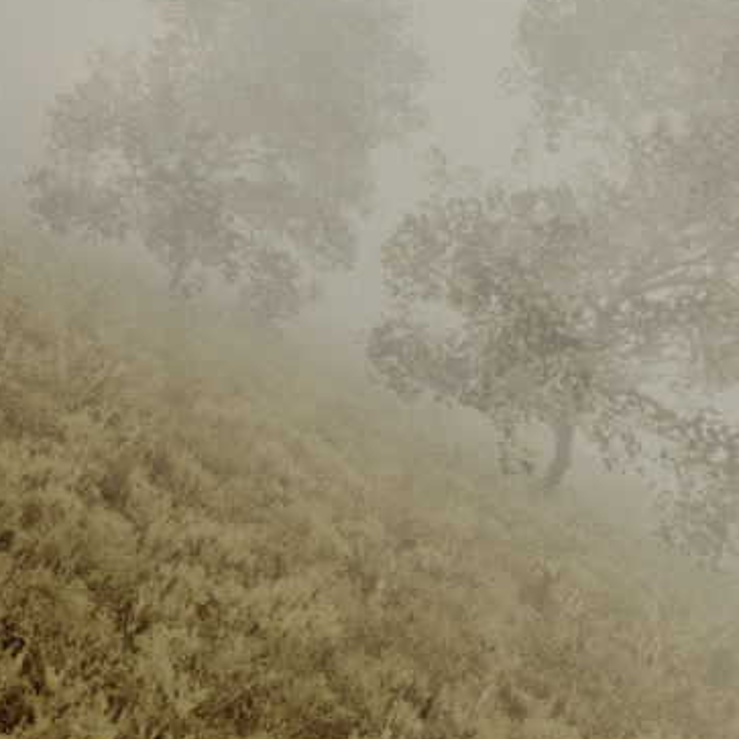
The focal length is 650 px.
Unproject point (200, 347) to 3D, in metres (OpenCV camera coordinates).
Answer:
(-3.76, -0.52, 14.03)

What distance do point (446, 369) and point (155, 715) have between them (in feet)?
45.0

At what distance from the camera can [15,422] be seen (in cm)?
678

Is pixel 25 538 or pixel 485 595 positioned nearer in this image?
pixel 25 538

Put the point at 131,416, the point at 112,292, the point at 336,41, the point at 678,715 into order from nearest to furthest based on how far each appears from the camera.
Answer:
the point at 678,715
the point at 131,416
the point at 112,292
the point at 336,41

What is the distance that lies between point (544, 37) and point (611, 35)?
149 cm

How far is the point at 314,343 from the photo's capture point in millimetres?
26410

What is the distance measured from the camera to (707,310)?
34.6 ft

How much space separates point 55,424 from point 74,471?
2.30ft

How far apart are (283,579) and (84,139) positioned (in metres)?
16.8

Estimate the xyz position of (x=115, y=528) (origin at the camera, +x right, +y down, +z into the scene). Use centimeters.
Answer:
(-208, 127, 521)

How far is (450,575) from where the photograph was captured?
791 centimetres

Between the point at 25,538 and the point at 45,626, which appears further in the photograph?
the point at 25,538

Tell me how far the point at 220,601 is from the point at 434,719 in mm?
1868

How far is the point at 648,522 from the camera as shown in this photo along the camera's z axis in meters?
17.9

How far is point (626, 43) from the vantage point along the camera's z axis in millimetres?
14647

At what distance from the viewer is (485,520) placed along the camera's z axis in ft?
34.5

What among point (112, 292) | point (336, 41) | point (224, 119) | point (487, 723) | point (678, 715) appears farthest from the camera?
point (224, 119)

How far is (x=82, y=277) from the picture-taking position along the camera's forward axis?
652 inches

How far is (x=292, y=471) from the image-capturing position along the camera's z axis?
28.7ft

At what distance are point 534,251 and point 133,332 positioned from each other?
371 inches

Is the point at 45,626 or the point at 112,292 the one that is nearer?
the point at 45,626

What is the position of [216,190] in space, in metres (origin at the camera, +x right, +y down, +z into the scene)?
(-4.46, -5.20, 18.19)
